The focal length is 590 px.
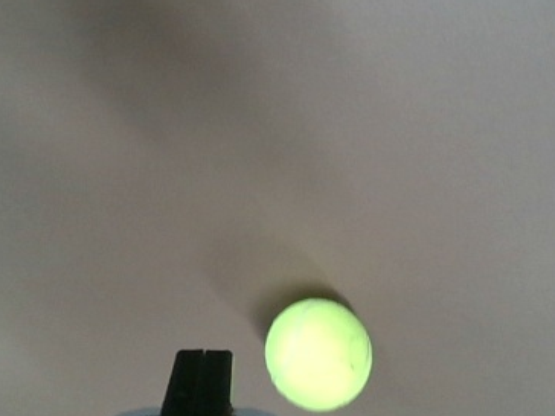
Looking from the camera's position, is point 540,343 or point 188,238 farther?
point 540,343

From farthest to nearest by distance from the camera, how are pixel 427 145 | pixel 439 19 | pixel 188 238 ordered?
pixel 188 238
pixel 427 145
pixel 439 19

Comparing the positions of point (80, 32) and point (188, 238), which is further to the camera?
point (188, 238)

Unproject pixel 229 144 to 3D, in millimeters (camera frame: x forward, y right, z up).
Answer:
(336, -28, 37)

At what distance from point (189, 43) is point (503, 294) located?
0.255 metres

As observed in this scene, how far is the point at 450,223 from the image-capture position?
0.366 metres

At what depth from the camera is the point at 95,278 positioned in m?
0.388

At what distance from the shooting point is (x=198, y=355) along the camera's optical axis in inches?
6.33

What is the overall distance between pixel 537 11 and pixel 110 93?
22.6 centimetres

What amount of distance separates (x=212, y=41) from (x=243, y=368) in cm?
23.8

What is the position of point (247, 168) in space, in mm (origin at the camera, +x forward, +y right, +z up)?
(345, -18, 24)

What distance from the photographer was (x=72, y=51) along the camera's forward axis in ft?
1.000

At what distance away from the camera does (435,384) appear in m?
0.440

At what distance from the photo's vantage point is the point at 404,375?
1.428 feet

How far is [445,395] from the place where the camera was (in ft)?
1.460

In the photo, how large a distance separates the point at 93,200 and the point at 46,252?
5.4 cm

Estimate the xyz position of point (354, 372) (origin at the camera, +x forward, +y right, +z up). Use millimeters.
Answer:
(359, 45, -96)

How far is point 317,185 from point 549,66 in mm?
139

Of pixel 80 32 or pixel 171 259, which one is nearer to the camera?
pixel 80 32

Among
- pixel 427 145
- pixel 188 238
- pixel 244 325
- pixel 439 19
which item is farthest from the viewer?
pixel 244 325

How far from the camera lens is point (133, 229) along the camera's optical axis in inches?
14.48

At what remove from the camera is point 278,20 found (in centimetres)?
29.8

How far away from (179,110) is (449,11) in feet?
0.495
